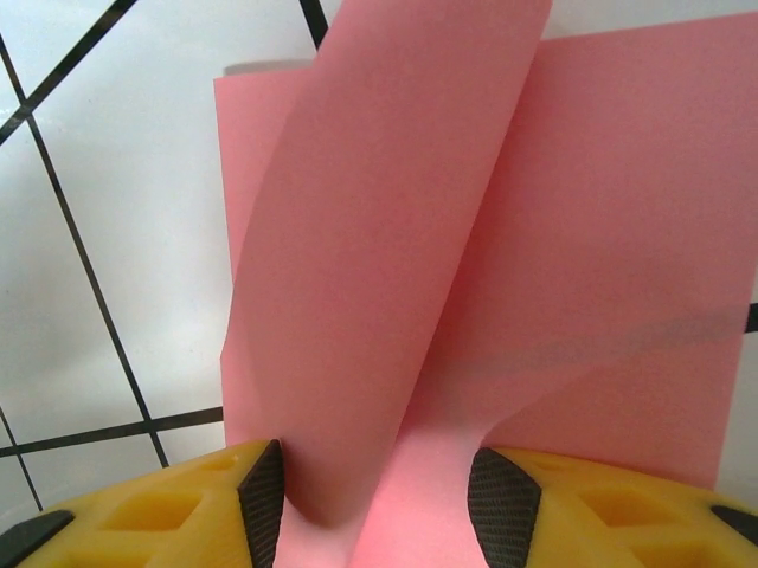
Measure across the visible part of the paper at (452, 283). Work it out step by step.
True size ≈ 8.2 cm
Edges: (236, 283), (750, 283)
Size in pixels = 750 − 236 = 514 px
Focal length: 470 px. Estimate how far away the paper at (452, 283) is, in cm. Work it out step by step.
Depth = focal length × true size / size in pixels = 470 × 8.2 / 514 = 7.5 cm
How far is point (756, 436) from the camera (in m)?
0.062
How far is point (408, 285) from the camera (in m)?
0.078
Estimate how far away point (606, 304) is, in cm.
6.7
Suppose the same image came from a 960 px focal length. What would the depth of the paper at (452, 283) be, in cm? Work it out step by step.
Depth = focal length × true size / size in pixels = 960 × 8.2 / 514 = 15.3 cm
